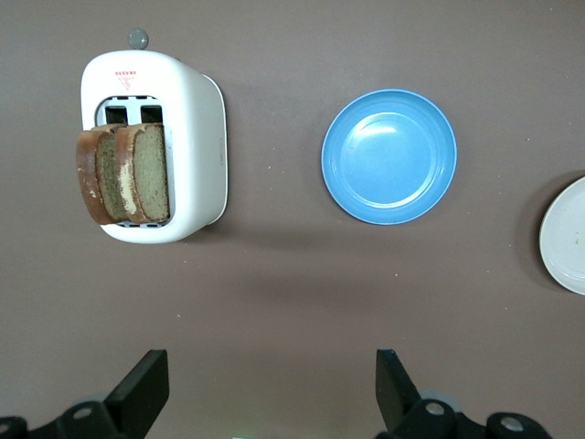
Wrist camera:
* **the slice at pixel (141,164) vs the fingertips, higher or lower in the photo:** higher
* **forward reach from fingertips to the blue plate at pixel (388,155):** 388mm
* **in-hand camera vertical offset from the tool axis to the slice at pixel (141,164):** 105mm up
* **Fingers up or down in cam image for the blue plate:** up
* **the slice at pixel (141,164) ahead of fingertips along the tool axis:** 203mm
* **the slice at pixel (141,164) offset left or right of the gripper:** 146mm to the left
